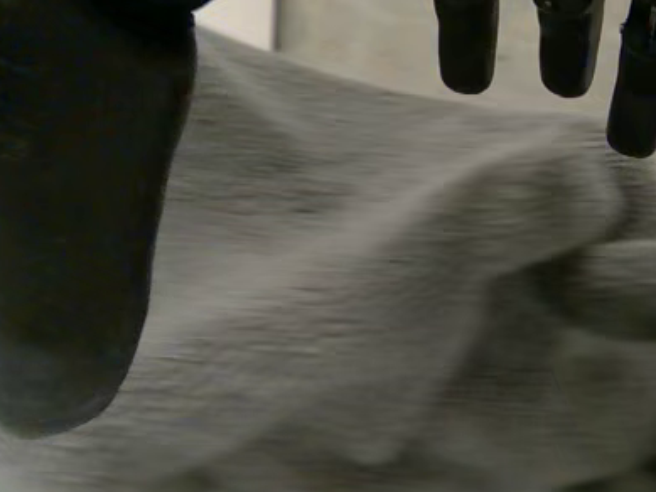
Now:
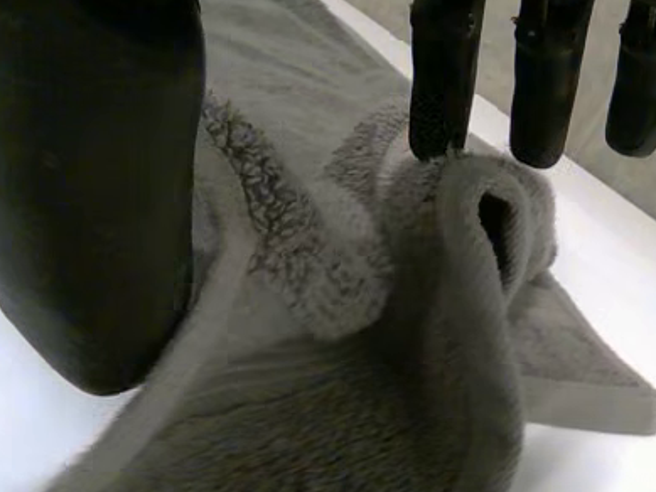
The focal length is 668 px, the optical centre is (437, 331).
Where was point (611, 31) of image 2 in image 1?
out of view
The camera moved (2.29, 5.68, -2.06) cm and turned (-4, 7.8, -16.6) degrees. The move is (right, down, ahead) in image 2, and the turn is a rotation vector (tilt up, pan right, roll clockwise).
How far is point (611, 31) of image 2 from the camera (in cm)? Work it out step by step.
Match in image 1: out of view, so can't triangulate
Estimated depth ≈ 67.1 cm
